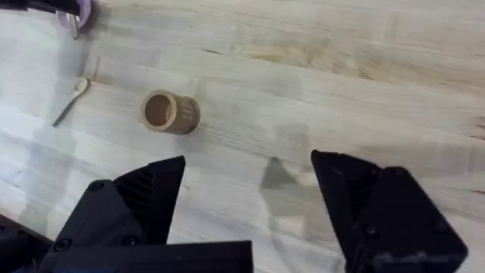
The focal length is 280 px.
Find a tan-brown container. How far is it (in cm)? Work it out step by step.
Location: (176, 105)
Endpoints: (141, 108), (199, 117)
Size in the image = √((199 − 141)² + (117 − 108)²) = 59 px
Actual size ≈ 8.4 cm
Distance from the camera = focal length × actual size ÷ size in the image = 280 × 8.4 ÷ 59 = 39.9 cm
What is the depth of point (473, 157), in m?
0.317
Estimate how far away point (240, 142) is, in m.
0.401
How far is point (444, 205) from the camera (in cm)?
32.1
